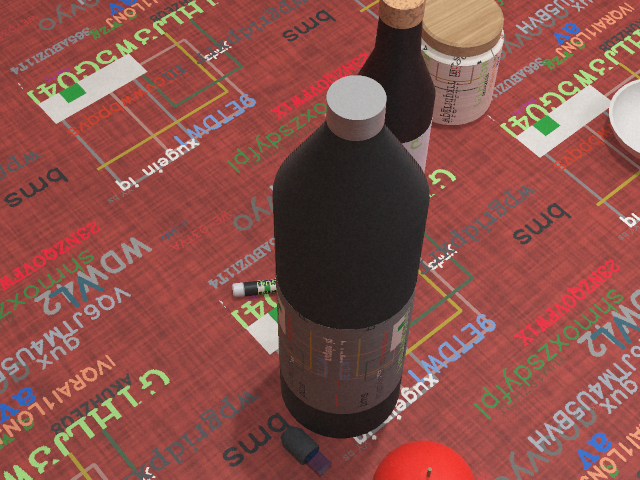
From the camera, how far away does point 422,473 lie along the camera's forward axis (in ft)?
2.266

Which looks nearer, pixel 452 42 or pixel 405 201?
pixel 405 201

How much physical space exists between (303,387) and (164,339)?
141 millimetres

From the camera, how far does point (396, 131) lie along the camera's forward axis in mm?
768

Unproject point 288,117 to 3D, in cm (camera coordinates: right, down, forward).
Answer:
(-2.7, -10.6, 94.4)

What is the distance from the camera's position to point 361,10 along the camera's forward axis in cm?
102.0

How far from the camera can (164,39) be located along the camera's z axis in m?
0.996

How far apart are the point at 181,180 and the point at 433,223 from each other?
0.212 m

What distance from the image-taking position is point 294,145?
0.926m

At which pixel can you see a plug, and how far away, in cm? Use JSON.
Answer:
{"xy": [305, 450], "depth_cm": 75.3}

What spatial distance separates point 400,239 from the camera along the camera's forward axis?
0.586 m

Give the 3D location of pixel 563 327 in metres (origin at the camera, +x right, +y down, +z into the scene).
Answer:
(0.186, 0.067, 0.827)

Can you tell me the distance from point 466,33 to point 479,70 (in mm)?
34

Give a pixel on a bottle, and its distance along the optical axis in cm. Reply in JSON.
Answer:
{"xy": [347, 264], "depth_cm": 58.8}

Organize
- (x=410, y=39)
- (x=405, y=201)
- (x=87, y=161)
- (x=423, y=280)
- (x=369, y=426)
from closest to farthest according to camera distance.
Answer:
(x=405, y=201), (x=410, y=39), (x=369, y=426), (x=423, y=280), (x=87, y=161)

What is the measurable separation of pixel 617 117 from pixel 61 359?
50.3 cm

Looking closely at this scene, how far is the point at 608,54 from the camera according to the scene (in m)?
0.991

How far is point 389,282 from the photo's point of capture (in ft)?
2.015

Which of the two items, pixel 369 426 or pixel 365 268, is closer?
pixel 365 268
